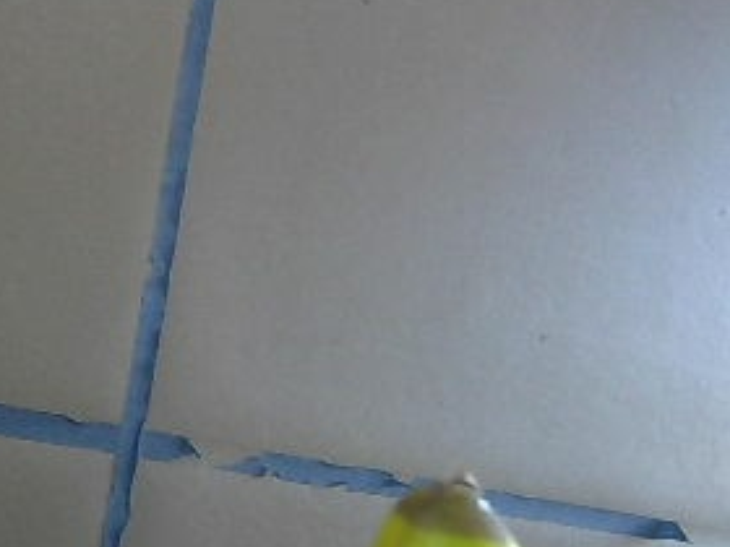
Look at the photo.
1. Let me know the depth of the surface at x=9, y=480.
0.379 meters
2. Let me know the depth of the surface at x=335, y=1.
0.479 meters
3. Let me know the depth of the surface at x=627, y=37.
0.597 meters
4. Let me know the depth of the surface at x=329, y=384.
0.471 meters
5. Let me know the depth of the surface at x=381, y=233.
0.491 meters
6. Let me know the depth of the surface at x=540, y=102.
0.555 meters
